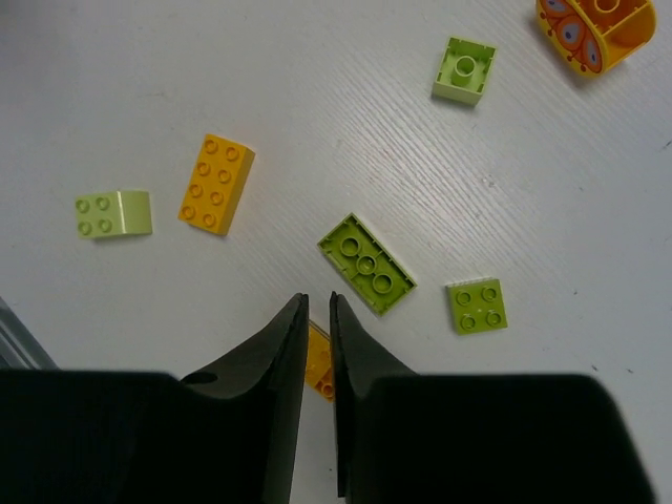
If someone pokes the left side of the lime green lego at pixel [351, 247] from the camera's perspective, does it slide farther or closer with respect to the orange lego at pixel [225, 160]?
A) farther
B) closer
A

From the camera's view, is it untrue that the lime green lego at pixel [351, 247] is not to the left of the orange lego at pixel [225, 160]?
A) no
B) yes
A

